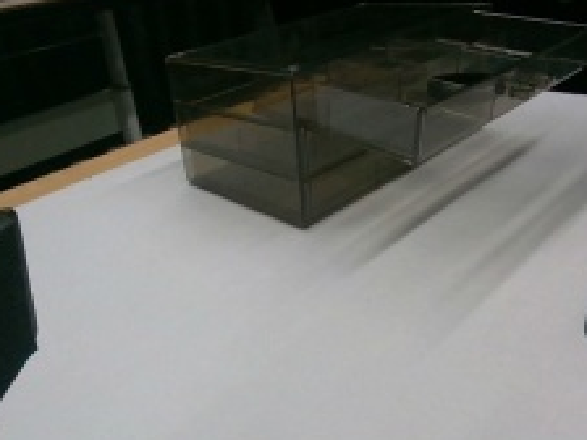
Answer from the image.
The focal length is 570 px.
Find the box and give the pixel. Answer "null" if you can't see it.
(344, 100)
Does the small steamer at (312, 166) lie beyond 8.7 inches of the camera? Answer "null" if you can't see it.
null
